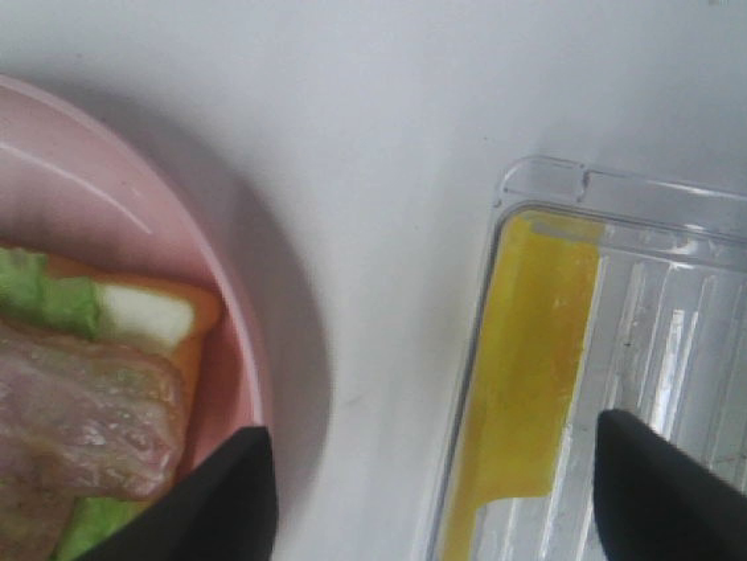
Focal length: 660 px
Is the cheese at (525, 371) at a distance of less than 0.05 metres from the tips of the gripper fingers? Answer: no
